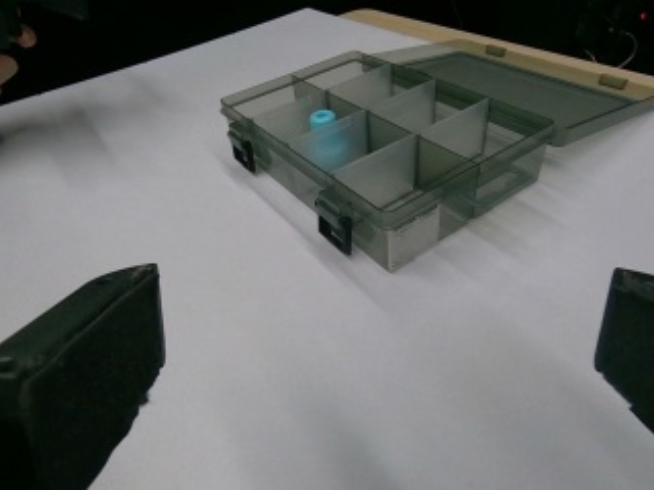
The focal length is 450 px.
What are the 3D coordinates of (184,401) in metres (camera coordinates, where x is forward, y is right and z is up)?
(0.199, -0.063, -0.070)

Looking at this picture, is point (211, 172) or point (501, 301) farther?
point (211, 172)

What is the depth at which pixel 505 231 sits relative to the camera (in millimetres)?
250

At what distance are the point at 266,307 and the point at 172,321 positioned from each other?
0.166ft

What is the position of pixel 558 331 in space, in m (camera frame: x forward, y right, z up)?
(0.197, 0.104, -0.039)

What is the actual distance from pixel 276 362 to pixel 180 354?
50 millimetres

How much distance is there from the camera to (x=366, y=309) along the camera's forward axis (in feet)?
0.730

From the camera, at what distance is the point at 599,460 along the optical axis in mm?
155

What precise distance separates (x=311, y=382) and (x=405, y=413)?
1.69 inches

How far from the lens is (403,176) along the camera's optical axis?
0.902 ft

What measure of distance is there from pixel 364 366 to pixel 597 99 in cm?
28.9

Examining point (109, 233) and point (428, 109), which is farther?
point (428, 109)

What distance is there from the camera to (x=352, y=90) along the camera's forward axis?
1.118 ft

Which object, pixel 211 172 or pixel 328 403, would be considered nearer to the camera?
pixel 328 403

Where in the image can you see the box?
[393,143]

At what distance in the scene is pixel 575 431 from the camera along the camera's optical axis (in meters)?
0.164

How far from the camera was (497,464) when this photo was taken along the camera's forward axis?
0.524 feet

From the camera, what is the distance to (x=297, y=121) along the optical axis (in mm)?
326
